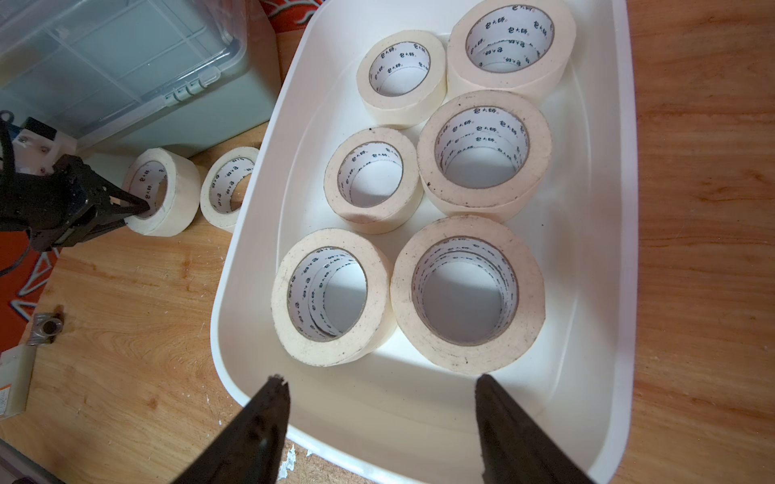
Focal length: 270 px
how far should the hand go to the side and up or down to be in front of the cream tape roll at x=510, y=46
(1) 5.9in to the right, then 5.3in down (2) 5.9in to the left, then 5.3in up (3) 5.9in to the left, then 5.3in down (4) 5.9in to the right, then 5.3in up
4
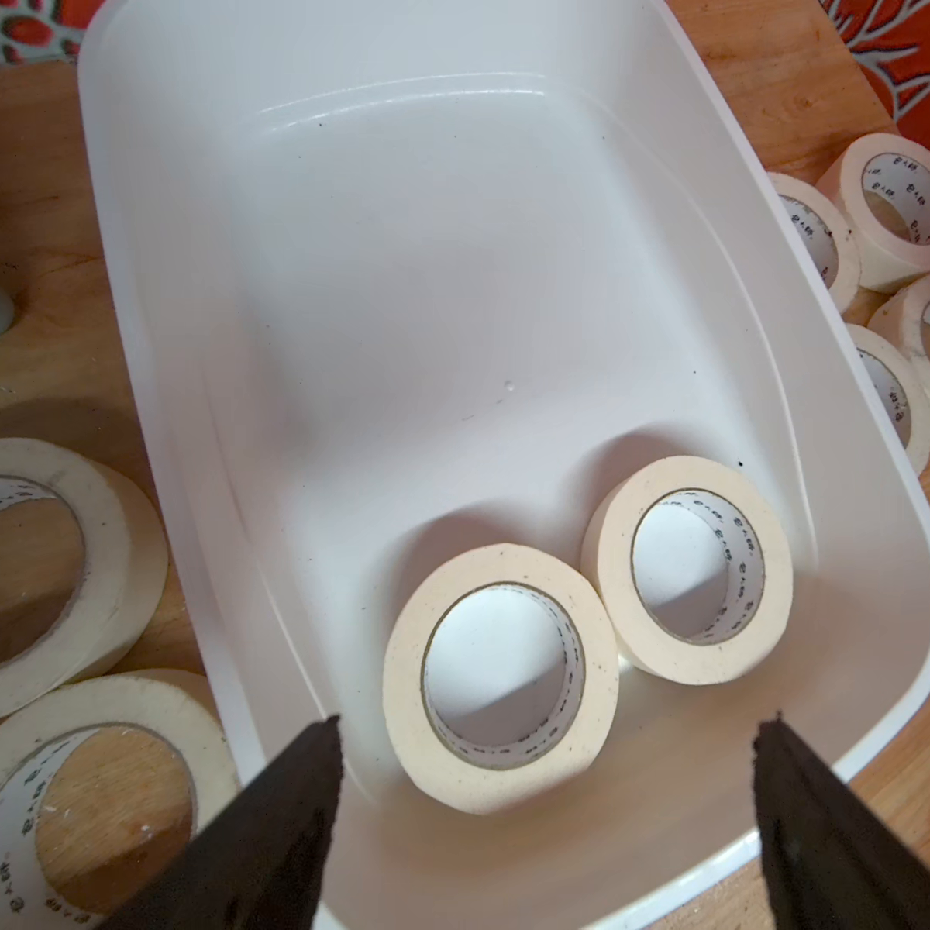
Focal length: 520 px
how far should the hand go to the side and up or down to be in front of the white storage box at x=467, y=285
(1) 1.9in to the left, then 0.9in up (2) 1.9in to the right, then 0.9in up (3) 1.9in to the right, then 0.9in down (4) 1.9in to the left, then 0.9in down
1
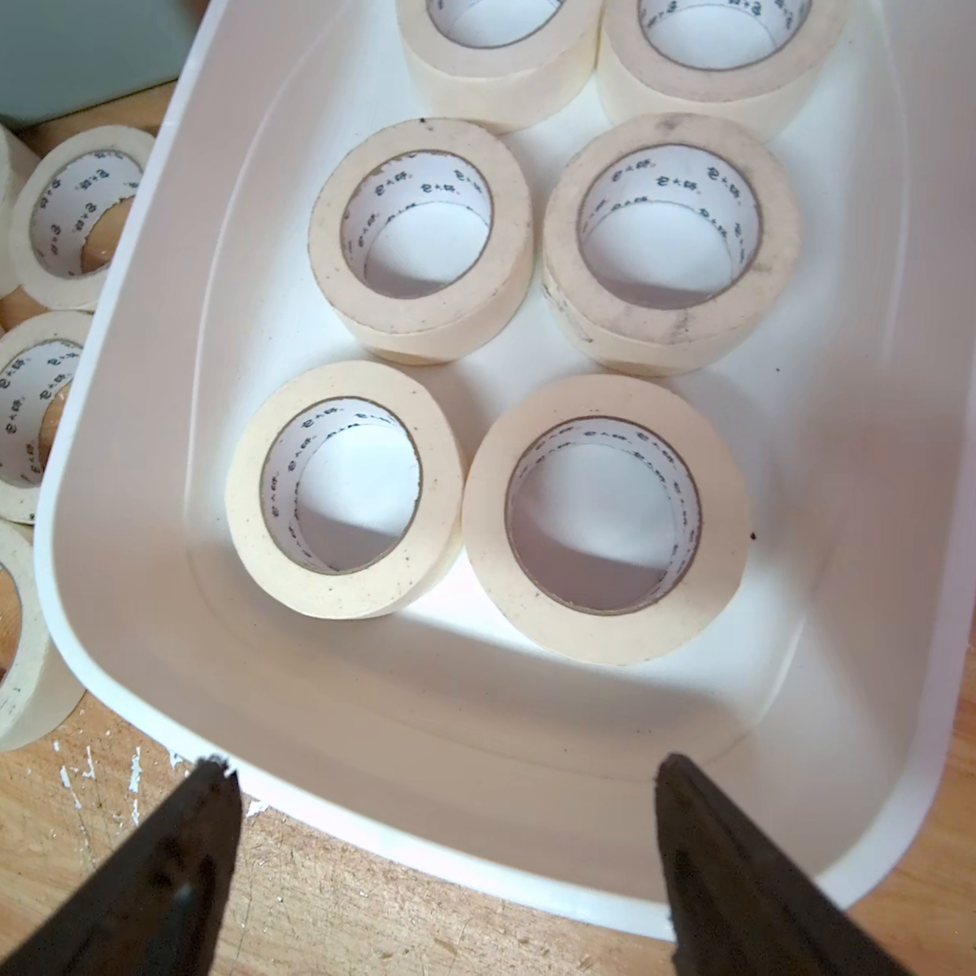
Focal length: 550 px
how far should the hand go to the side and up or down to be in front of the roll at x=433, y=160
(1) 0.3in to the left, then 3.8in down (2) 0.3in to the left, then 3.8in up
2
